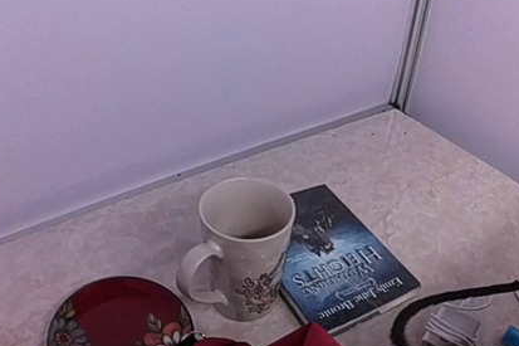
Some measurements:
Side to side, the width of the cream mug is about 8 cm.
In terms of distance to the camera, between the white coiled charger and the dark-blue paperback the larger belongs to the dark-blue paperback.
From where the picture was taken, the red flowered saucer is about 41 cm away.
